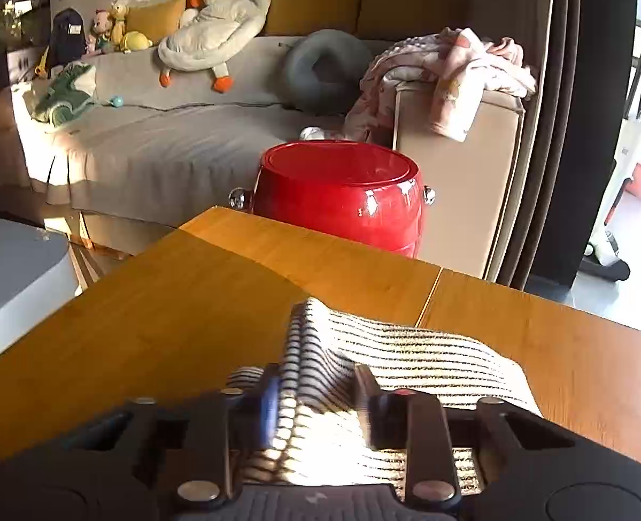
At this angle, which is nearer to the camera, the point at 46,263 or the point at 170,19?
the point at 46,263

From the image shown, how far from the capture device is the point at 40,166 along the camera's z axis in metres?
1.21

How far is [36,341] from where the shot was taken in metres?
0.26

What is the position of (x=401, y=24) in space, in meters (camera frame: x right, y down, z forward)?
(0.299, -0.875, 1.274)

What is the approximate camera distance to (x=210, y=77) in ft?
4.75

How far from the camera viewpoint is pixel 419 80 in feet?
2.24

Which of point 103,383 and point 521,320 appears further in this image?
point 521,320

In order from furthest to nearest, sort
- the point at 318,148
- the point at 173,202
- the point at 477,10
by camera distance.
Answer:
the point at 477,10, the point at 173,202, the point at 318,148

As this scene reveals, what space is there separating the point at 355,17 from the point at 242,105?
0.55 meters

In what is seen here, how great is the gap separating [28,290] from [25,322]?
5.7cm

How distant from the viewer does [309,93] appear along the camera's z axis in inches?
49.25

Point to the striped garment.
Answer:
[397, 351]

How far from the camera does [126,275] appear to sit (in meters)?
0.34

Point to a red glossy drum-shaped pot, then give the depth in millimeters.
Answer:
(338, 196), 466 millimeters

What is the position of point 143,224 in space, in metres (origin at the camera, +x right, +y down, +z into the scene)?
(-0.520, -0.109, 1.093)

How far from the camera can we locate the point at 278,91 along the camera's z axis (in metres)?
1.36

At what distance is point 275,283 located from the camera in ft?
1.10

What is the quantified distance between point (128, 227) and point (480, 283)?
108.0 cm

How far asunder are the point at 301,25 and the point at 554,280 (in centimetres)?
133.6

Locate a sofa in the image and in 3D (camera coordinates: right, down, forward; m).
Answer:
(178, 131), at (-0.416, -0.383, 1.083)
